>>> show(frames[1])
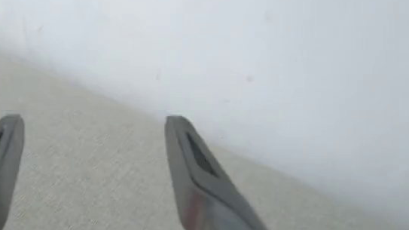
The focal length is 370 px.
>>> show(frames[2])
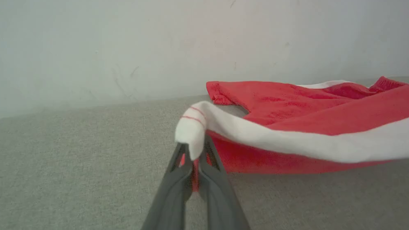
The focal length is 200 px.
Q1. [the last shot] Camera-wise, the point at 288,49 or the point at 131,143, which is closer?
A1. point at 131,143

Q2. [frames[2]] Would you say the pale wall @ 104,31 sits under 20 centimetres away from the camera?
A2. No

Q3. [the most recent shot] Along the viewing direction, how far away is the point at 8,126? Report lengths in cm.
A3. 29.0

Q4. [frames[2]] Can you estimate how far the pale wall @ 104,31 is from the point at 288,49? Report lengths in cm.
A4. 40.5

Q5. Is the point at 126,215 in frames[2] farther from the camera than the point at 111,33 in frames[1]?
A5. No

